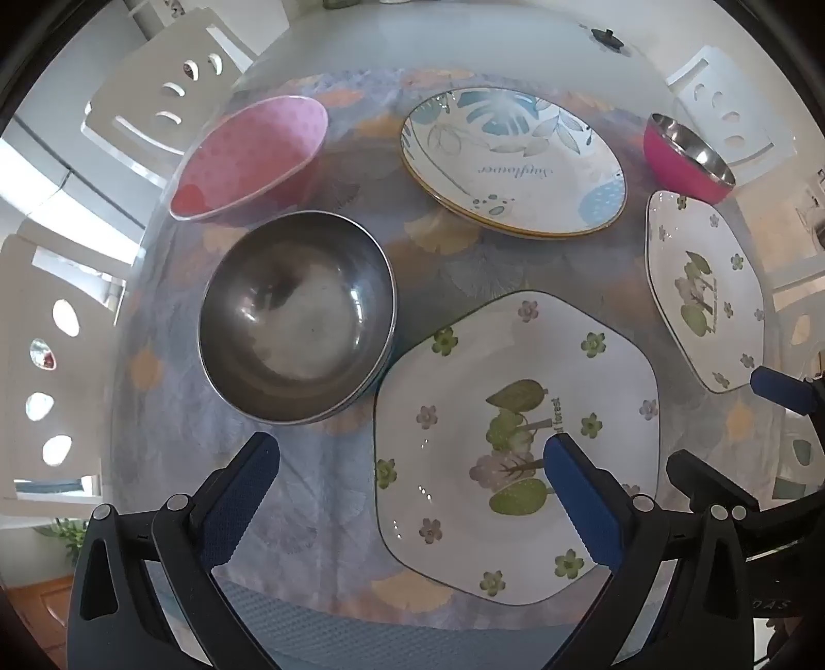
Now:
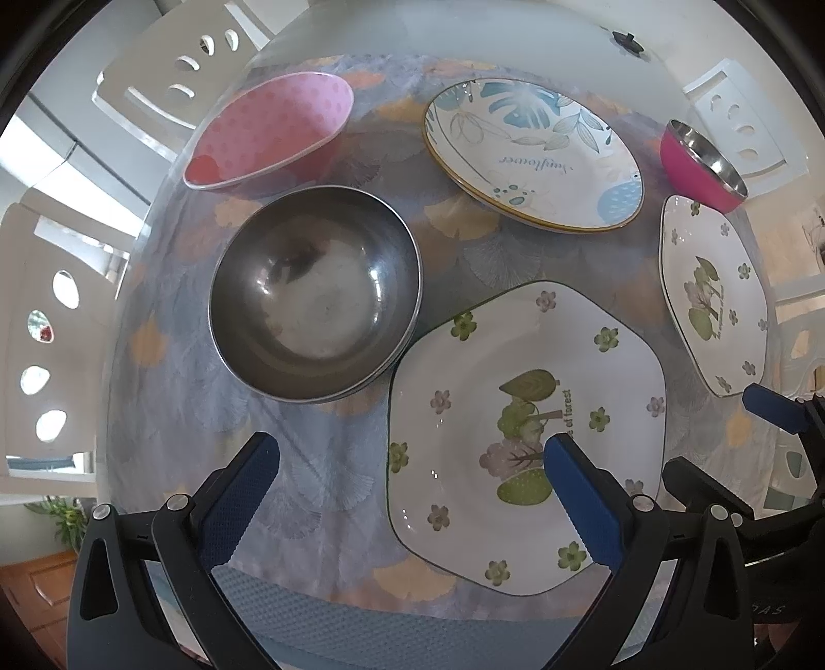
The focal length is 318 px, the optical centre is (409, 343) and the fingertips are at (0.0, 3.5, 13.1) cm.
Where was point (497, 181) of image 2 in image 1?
[476, 192]
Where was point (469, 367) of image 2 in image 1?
[454, 381]
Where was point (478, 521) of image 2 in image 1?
[472, 532]
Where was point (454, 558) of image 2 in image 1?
[448, 571]
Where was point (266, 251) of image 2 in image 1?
[249, 279]
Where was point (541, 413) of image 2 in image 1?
[530, 423]
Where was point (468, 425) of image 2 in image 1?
[456, 439]
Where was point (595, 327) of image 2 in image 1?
[580, 333]
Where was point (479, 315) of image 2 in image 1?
[460, 329]
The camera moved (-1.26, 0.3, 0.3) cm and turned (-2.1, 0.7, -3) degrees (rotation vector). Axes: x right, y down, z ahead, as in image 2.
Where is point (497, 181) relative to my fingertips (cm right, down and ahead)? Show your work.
In image 1: (476, 192)
Lens distortion: too large to triangulate
Estimated depth ~ 22.1 cm
Right of the camera ~ 7.0 cm
Down from the camera ~ -12.8 cm
From the fingertips = (right, down, depth) - fingertips = (7.0, -12.8, 22.1) - (0.0, 3.5, 13.1) = (7.0, -16.3, 9.0) cm
Between the fingers? no
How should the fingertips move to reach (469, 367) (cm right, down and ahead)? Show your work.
In image 1: (454, 381)
Lens distortion: small
Corrected for the turn = (454, 381) rotated by (2.1, -0.7, 3) degrees = (448, 371)
Disparity in x = 448 - 469 = -21 px
Pixels from centre = 448 - 409 = 39 px
Depth = (focal length * move right - pixels from centre * move ahead) / disparity = (318 * (-1.26) - 39 * 0.3) / (-21) = (-400.68 - 11.7) / (-21) = -412.38 / (-21) = 19.6 cm
Right of the camera = (x - centre x) * depth / focal length = (469 - 409) * 19.6 / 318 = 3.7 cm
Down from the camera = (y - centre y) * depth / focal length = (367 - 343) * 19.6 / 318 = 1.5 cm
From the fingertips = (right, down, depth) - fingertips = (3.7, 1.5, 19.6) - (0.0, 3.5, 13.1) = (3.7, -2.0, 6.5) cm
Between the fingers? no
